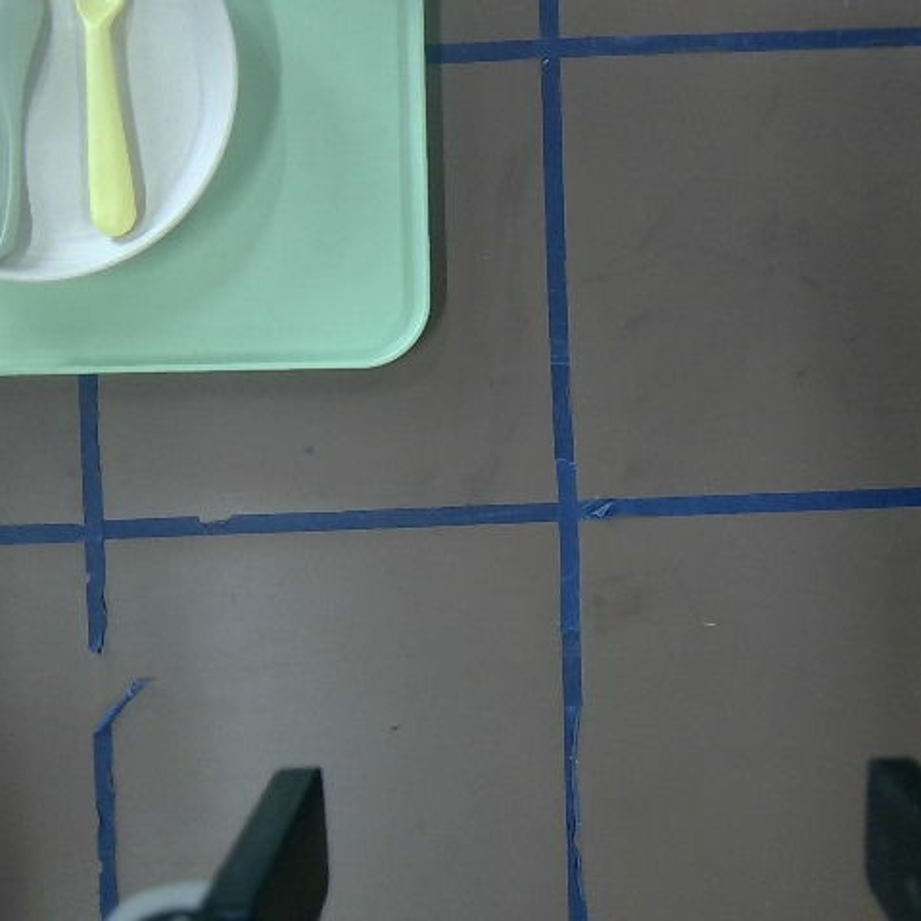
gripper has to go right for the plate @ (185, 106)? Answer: No.
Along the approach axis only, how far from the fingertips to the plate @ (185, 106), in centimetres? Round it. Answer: 31 cm.
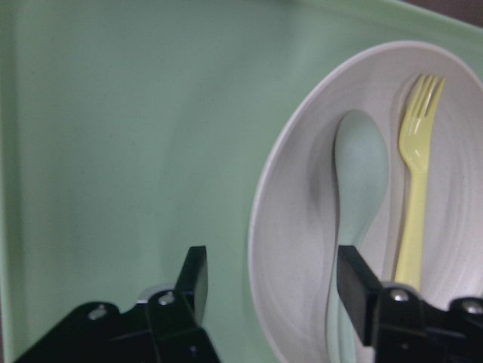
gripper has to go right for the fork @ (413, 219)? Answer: Yes.
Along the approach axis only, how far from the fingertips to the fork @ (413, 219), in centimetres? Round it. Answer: 7 cm.
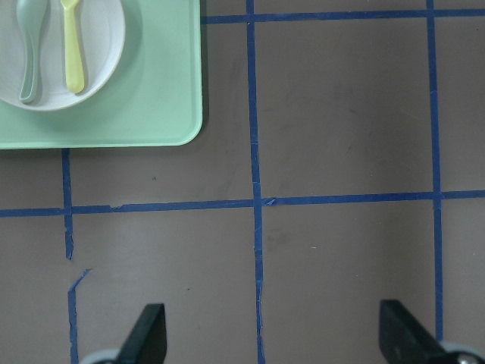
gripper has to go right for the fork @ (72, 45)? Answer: No.
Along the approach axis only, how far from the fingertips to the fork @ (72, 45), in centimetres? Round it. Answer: 30 cm.
